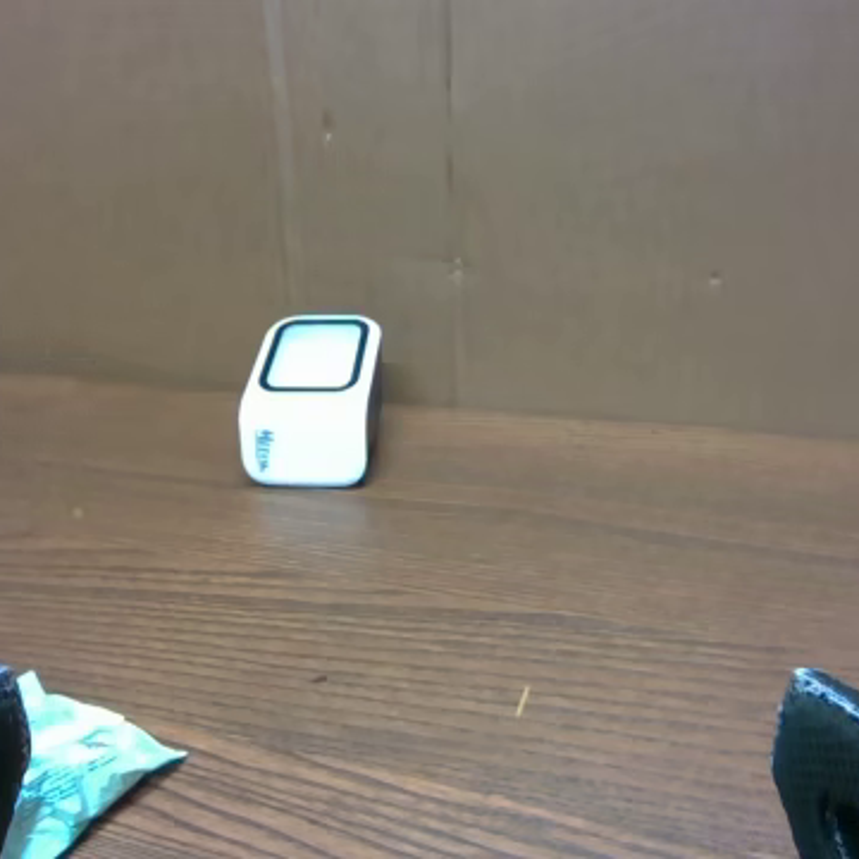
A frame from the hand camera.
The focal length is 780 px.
### In 3D, how far are the fingertips from the teal packet at (99, 752)? I need it in centimetres. A rough figure will do.
26 cm.

